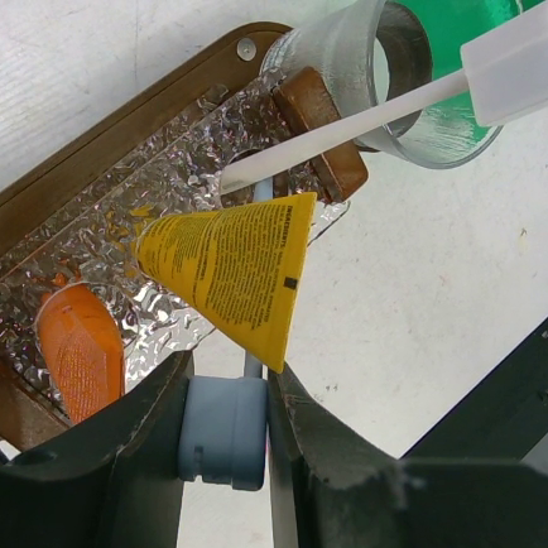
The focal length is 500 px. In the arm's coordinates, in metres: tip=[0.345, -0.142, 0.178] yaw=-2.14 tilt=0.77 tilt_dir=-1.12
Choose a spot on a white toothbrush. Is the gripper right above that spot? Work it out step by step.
White toothbrush: at (374, 114)
Going straight down, the gripper lands at: (159, 310)
Offset right in the picture ≈ 0.068 m
Offset up in the picture ≈ 0.077 m
Picture right, in the arm's axes = (cos(yaw), sin(yaw)) = (cos(-2.14), sin(-2.14)) = (-0.539, -0.842)
Picture up, in the arm's axes = (-sin(yaw), cos(yaw)) = (0.842, -0.539)
Move = offset right × picture right + offset up × picture up = 0.068 × (-0.539, -0.842) + 0.077 × (0.842, -0.539) = (0.028, -0.099) m
Target = tip + move = (0.345, -0.142) + (0.028, -0.099) = (0.373, -0.241) m
Distance to move = √(0.028² + (-0.099)²) = 0.103 m
Lined up (within 0.02 m)? 0.103 ≥ 0.02, so no
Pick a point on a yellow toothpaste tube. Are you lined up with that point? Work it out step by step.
Yellow toothpaste tube: at (235, 272)
Going straight down, the gripper lands at: (159, 310)
Offset right in the picture ≈ 0.005 m
Offset up in the picture ≈ 0.027 m
Picture right, in the arm's axes = (cos(yaw), sin(yaw)) = (cos(-2.14), sin(-2.14)) = (-0.539, -0.842)
Picture up, in the arm's axes = (-sin(yaw), cos(yaw)) = (0.842, -0.539)
Move = offset right × picture right + offset up × picture up = 0.005 × (-0.539, -0.842) + 0.027 × (0.842, -0.539) = (0.020, -0.019) m
Target = tip + move = (0.345, -0.142) + (0.020, -0.019) = (0.365, -0.161) m
Distance to move = √(0.020² + (-0.019)²) = 0.028 m
Lined up (within 0.02 m)? 0.028 ≥ 0.02, so no
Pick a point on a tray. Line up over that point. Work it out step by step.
Tray: at (33, 215)
Going straight down, the gripper lands at: (159, 310)
Offset right in the picture ≈ -0.043 m
Offset up in the picture ≈ 0.038 m
Picture right, in the arm's axes = (cos(yaw), sin(yaw)) = (cos(-2.14), sin(-2.14)) = (-0.539, -0.842)
Picture up, in the arm's axes = (-sin(yaw), cos(yaw)) = (0.842, -0.539)
Move = offset right × picture right + offset up × picture up = -0.043 × (-0.539, -0.842) + 0.038 × (0.842, -0.539) = (0.055, 0.016) m
Target = tip + move = (0.345, -0.142) + (0.055, 0.016) = (0.400, -0.126) m
Distance to move = √(0.055² + 0.016²) = 0.057 m
Already lined up (within 0.02 m)? 0.057 ≥ 0.02, so no
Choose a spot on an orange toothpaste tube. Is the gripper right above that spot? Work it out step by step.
Orange toothpaste tube: at (80, 355)
Going straight down, the gripper lands at: (159, 310)
Offset right in the picture ≈ -0.040 m
Offset up in the picture ≈ 0.007 m (measured in the arm's xy plane; from this camera angle, the point appears below the landing spot)
Picture right, in the arm's axes = (cos(yaw), sin(yaw)) = (cos(-2.14), sin(-2.14)) = (-0.539, -0.842)
Picture up, in the arm's axes = (-sin(yaw), cos(yaw)) = (0.842, -0.539)
Move = offset right × picture right + offset up × picture up = -0.040 × (-0.539, -0.842) + 0.007 × (0.842, -0.539) = (0.027, 0.030) m
Target = tip + move = (0.345, -0.142) + (0.027, 0.030) = (0.372, -0.112) m
Distance to move = √(0.027² + 0.030²) = 0.040 m
Lined up (within 0.02 m)? 0.040 ≥ 0.02, so no
